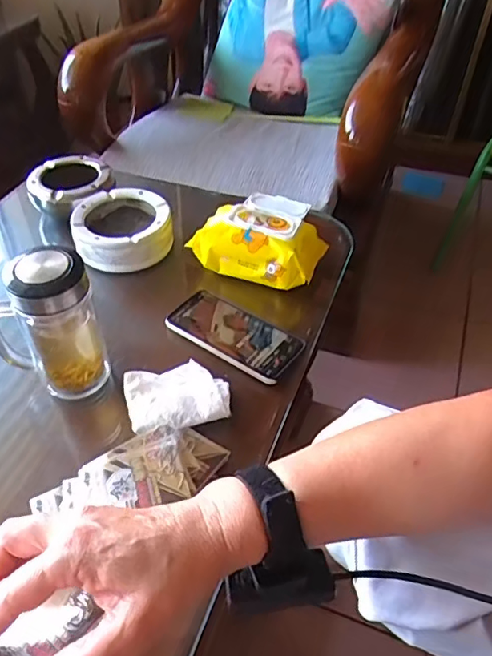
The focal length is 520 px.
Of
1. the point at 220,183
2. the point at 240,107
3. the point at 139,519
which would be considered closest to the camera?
the point at 139,519

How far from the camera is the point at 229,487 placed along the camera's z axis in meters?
0.33

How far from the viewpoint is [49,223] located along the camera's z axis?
32.48 inches

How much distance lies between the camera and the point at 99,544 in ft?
0.90

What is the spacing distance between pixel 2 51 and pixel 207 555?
1.87 metres

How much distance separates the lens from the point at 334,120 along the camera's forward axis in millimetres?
1247

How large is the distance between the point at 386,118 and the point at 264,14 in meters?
0.57

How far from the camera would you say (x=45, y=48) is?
1.73m

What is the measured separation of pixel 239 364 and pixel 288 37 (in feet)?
3.25

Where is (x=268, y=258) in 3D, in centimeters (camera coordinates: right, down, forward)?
(2.8, -8.9, 68.0)

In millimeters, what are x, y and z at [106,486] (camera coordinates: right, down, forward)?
(-129, 146, 465)

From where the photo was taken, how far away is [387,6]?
1139 millimetres

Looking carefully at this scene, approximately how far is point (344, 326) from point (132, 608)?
1.05 metres

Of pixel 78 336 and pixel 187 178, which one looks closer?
pixel 78 336

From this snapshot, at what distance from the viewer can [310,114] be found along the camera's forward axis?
1.30 meters

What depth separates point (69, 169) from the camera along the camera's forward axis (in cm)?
82.6

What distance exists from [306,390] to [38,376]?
2.157 ft

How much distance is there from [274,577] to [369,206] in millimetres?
943

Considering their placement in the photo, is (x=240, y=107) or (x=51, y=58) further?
(x=51, y=58)

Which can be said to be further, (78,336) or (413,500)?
(78,336)

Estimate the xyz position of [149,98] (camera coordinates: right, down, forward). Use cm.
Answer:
(-26.6, -62.5, 143.5)

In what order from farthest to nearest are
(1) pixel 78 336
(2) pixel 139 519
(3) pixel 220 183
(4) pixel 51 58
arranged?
(4) pixel 51 58
(3) pixel 220 183
(1) pixel 78 336
(2) pixel 139 519

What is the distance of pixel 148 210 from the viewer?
792mm
